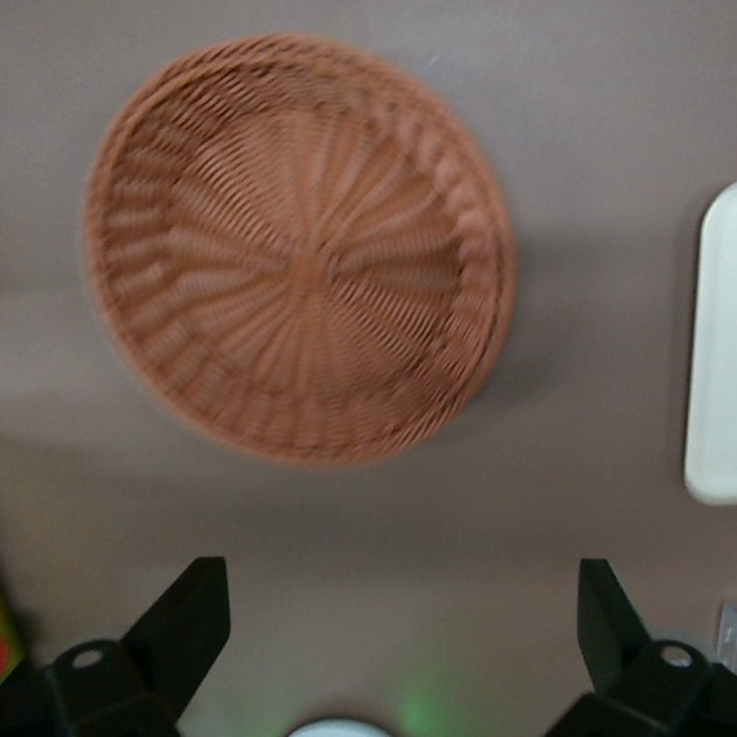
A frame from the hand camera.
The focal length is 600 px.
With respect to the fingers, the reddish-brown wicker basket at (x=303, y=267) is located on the left.
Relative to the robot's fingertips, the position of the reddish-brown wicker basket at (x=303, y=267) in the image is higher.
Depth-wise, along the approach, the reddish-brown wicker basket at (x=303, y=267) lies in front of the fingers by 29.9 cm.
